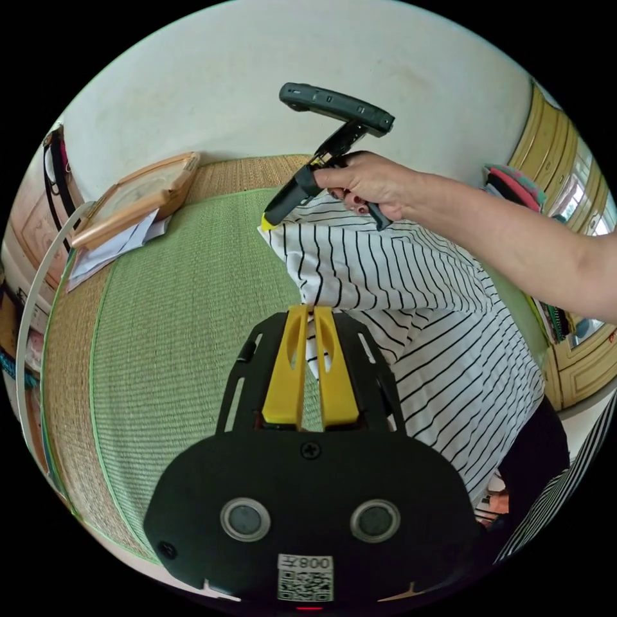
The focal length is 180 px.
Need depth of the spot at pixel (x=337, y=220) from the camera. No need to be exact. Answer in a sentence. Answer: Its depth is about 385 mm.
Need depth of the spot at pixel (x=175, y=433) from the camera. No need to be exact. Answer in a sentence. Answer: Its depth is about 172 mm.
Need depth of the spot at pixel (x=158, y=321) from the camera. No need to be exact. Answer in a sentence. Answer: Its depth is about 238 mm.
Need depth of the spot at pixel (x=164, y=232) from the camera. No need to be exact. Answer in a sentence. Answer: Its depth is about 307 mm.
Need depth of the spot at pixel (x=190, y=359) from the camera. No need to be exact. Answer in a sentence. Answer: Its depth is about 224 mm.
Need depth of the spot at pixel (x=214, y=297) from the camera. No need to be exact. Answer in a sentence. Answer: Its depth is about 273 mm.
